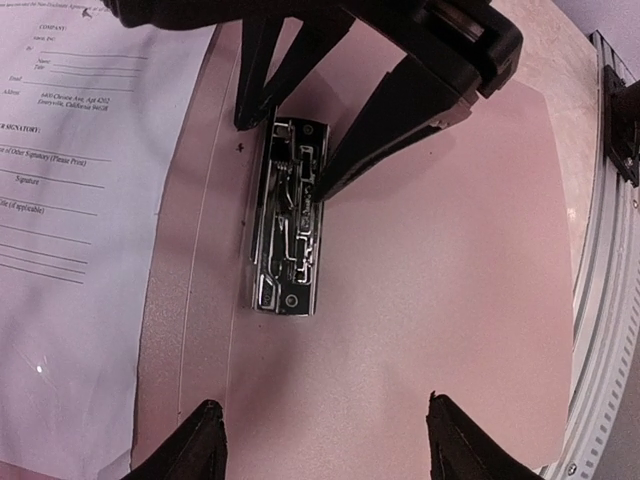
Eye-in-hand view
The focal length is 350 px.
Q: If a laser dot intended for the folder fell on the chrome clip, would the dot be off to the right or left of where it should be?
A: Left.
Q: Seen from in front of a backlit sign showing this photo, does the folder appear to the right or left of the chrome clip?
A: Right.
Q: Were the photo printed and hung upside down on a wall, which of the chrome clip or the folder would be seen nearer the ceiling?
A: The folder.
